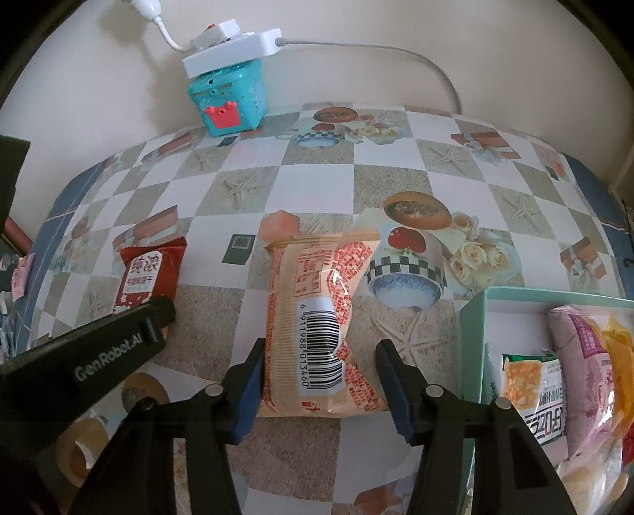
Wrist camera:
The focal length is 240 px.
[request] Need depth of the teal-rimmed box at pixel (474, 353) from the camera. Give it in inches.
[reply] It's roughly 3.9in from the lens.
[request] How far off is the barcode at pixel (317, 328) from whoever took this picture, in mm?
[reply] 91mm from the camera.
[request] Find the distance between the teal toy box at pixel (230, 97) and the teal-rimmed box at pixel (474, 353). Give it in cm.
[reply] Around 31.0cm.
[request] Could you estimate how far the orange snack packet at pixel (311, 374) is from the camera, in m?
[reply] Somewhere near 0.086m.
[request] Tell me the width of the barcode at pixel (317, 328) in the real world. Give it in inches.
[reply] My estimate is 0.6in.
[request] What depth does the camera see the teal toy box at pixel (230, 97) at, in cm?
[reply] 19.8cm.
